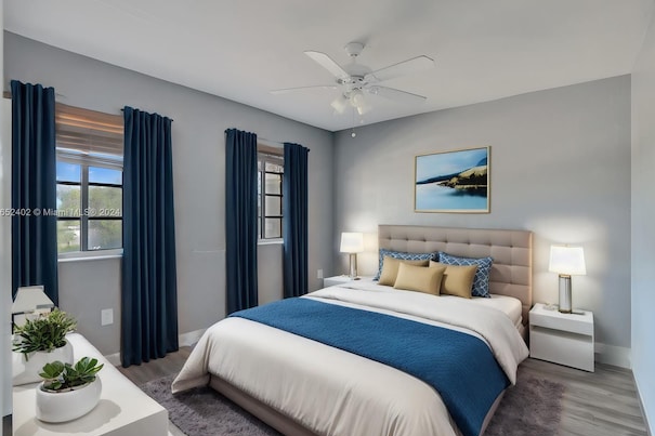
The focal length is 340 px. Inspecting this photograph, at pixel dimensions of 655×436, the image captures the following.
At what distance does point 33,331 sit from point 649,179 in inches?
138

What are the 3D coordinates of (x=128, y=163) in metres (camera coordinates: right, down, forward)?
(-1.79, -0.49, 3.08)

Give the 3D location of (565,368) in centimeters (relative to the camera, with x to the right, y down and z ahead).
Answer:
(215, 136, 312)

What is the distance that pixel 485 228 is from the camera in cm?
390

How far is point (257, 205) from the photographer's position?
4.14 m

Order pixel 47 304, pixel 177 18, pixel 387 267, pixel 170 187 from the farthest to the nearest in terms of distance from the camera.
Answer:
pixel 387 267 → pixel 170 187 → pixel 177 18 → pixel 47 304

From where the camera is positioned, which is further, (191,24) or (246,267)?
(246,267)

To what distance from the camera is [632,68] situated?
9.61 ft

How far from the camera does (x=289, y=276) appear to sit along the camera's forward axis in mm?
4567

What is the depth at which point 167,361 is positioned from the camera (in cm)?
320

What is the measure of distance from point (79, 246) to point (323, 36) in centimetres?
265

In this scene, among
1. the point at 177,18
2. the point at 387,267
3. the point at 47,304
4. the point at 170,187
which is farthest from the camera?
the point at 387,267

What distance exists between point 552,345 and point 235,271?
3259 millimetres

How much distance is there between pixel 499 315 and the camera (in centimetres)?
281

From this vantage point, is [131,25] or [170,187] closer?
[131,25]

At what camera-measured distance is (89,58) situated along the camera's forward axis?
113 inches

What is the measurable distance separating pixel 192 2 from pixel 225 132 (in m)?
1.84

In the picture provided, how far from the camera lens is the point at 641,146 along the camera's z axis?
99.4 inches

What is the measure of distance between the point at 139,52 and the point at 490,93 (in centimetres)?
335

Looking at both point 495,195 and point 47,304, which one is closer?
point 47,304

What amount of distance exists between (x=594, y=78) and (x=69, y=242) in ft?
16.1

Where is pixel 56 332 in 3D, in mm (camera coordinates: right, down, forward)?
(-1194, 506, 1528)

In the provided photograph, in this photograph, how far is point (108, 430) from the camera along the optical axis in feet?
3.96
